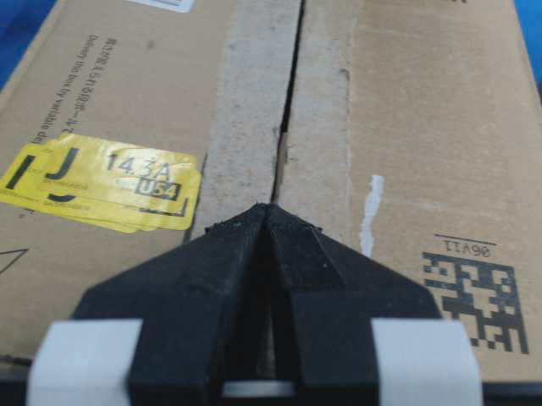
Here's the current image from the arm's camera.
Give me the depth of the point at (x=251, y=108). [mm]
Roughly 221 mm
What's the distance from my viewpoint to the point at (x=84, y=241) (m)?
Roughly 0.175 m
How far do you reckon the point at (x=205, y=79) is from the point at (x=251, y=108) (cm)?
Roughly 2.5 cm
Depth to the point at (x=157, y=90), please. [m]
Roughly 0.222 m
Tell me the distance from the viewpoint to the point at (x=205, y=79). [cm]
Roughly 22.9 cm
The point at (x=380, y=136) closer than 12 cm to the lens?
No
